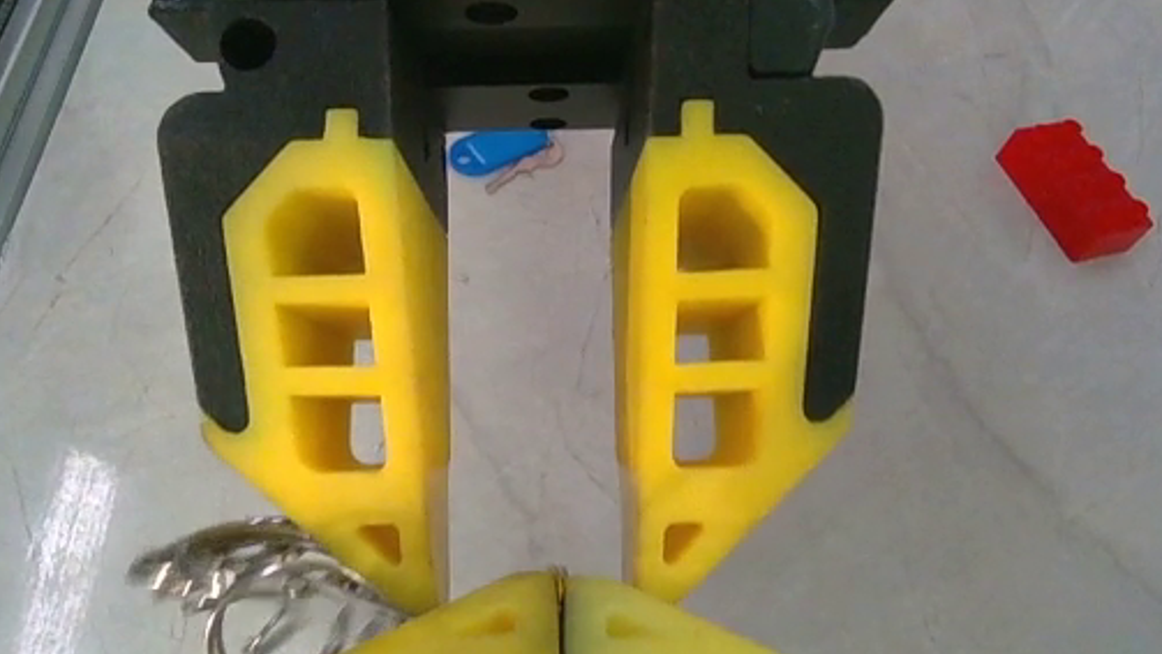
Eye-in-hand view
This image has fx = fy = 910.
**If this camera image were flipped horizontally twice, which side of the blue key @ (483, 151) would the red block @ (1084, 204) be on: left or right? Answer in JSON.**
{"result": "right"}

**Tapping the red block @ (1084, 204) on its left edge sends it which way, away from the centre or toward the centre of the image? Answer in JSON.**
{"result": "away from the centre"}

